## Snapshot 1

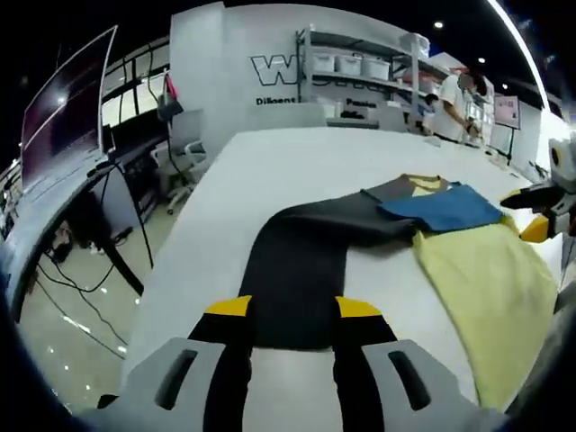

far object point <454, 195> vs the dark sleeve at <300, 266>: point <454, 195>
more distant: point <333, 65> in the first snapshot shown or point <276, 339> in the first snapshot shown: point <333, 65> in the first snapshot shown
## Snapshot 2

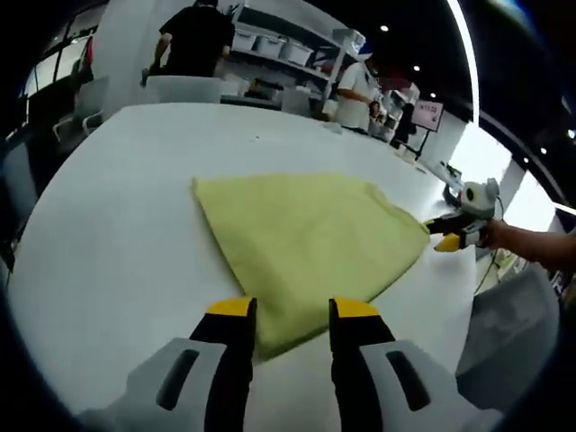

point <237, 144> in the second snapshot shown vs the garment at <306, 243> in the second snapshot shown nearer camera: the garment at <306, 243> in the second snapshot shown
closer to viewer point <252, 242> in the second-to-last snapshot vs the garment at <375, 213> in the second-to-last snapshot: point <252, 242> in the second-to-last snapshot
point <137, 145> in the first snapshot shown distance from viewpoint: 1397 millimeters
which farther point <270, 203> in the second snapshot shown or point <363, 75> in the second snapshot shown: point <363, 75> in the second snapshot shown
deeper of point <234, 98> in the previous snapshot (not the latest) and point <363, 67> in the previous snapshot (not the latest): point <234, 98> in the previous snapshot (not the latest)
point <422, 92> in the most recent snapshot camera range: 3471 millimeters
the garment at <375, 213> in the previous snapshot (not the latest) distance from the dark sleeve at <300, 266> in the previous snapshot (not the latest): 140 millimeters
